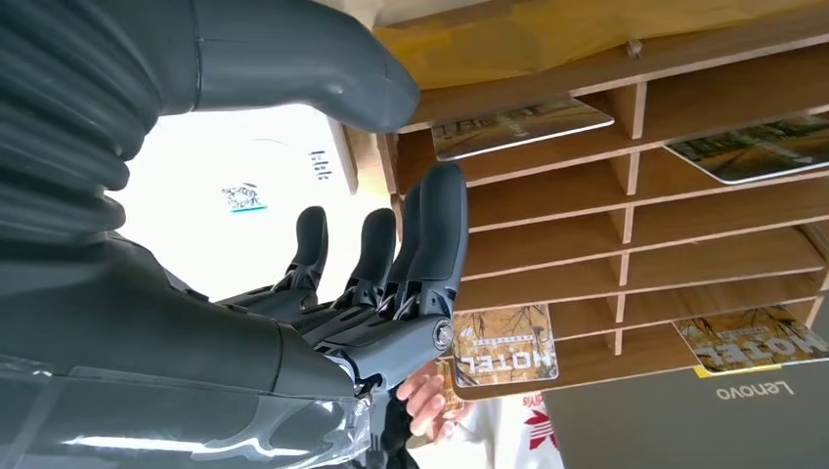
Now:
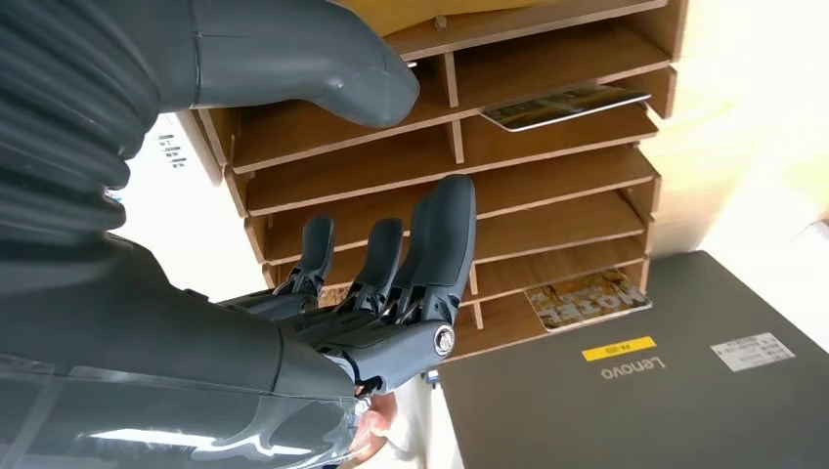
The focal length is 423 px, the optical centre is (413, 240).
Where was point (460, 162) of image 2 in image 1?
[631, 194]
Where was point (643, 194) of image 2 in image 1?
[827, 232]
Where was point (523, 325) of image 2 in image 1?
[666, 355]
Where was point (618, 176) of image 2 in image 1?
[800, 212]
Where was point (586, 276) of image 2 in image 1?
[745, 311]
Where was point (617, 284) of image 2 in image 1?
[787, 325]
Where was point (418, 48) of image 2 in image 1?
[609, 77]
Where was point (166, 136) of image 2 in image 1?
[320, 151]
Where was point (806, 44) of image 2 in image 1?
out of view
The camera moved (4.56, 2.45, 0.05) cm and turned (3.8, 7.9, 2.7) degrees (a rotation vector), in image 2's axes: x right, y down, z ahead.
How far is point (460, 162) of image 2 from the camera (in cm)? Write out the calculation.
In image 1: (631, 194)
Lens distortion: small
Corrected for the turn = (631, 194) rotated by (-3.8, -7.9, -2.7) degrees = (559, 216)
Shift in x = 559 - 460 = 99 px
Pixels from centre = 559 - 413 = 146 px
Depth = (focal length × move right - pixels from centre × move ahead) / shift = (423 × 4.56 - 146 × 0.05) / 99 = (1928.88 - 7.3) / 99 = 1921.58 / 99 = 19.4 cm
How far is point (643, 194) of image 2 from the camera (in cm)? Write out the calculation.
In image 1: (827, 232)
Lens distortion: small
Corrected for the turn = (827, 232) rotated by (-3.8, -7.9, -2.7) degrees = (726, 243)
Shift in x = 726 - 643 = 83 px
Pixels from centre = 726 - 413 = 313 px
Depth = (focal length × move right - pixels from centre × move ahead) / shift = (423 × 4.56 - 313 × 0.05) / 83 = (1928.88 - 15.65) / 83 = 1913.23 / 83 = 23.1 cm
